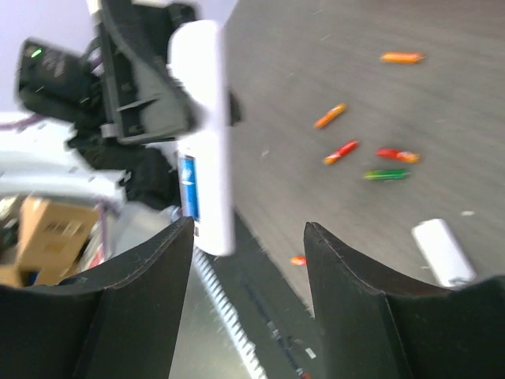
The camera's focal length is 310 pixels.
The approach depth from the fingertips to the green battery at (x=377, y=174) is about 14.4 cm.
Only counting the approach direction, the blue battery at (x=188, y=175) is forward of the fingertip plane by 4.8 cm.
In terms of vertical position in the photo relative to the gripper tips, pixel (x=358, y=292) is further down.
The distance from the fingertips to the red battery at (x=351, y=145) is 25.4 cm.
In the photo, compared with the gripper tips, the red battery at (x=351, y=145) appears higher.
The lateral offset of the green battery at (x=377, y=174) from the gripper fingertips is 13.6 cm right.
